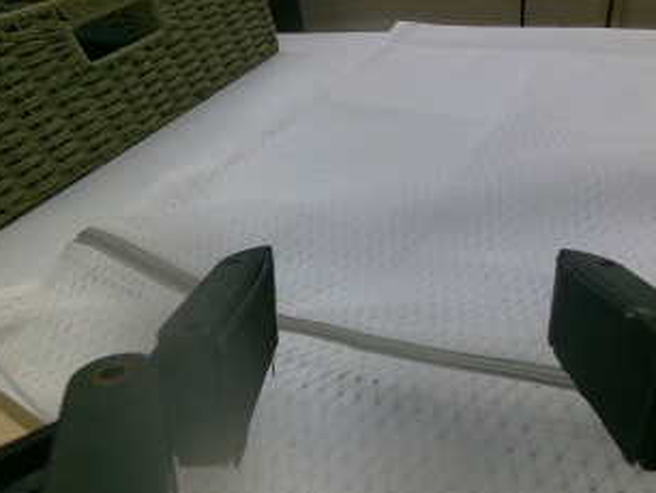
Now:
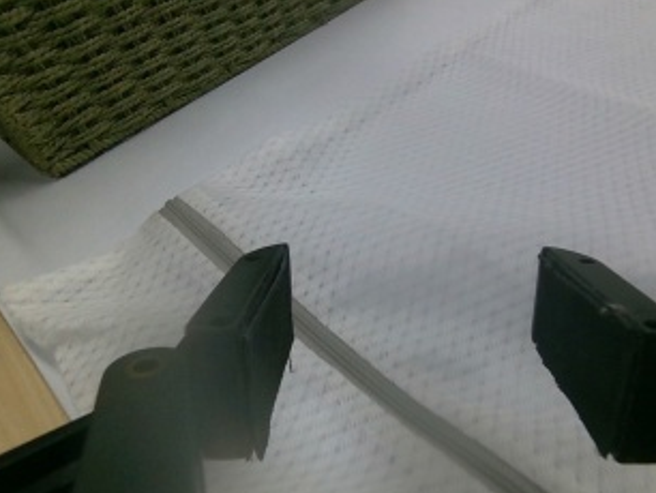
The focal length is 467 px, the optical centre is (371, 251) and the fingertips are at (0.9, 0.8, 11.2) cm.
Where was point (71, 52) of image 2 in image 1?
out of view
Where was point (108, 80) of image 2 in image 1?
[19, 155]
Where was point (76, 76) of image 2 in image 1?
out of view
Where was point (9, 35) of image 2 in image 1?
out of view
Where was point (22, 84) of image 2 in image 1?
out of view
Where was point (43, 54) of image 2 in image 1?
out of view
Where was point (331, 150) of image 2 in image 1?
[215, 179]
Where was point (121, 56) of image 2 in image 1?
[29, 135]
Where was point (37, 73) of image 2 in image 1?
out of view
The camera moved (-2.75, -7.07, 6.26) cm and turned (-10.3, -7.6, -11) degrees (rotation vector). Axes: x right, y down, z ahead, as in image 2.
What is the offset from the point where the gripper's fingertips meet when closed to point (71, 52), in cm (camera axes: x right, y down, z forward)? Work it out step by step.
Same point in image 1: out of view, so can't triangulate
Depth ≈ 26.6 cm
Right of the camera ≈ -17.3 cm
Down from the camera ≈ -11.5 cm
From the fingertips = (right, down, depth) - fingertips = (-17.3, -11.5, 26.6) - (0.9, 0.8, 11.2) = (-18.2, -12.3, 15.4) cm
Would closing now pinch that exact spot? no
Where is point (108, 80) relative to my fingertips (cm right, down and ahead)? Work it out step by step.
Same point in image 1: (19, 155)
Lens distortion: small
Corrected for the turn = (19, 155) rotated by (10.3, 7.6, 11) degrees = (120, 16)
Parallax in y = 16 - 80 = -64 px
Pixels from centre = 16 - 251 = -235 px
Depth = (focal length * move down - pixels from centre * move ahead) / parallax = (467 * (-7.07) - (-235) * 6.26) / (-64) = (-3301.69 - (-1471.1)) / (-64) = -1830.59 / (-64) = 28.6 cm
Right of the camera ≈ -16.3 cm
Down from the camera ≈ -10.6 cm
From the fingertips = (right, down, depth) - fingertips = (-16.3, -10.6, 28.6) - (0.9, 0.8, 11.2) = (-17.2, -11.4, 17.4) cm
Would closing now pinch that exact spot? no
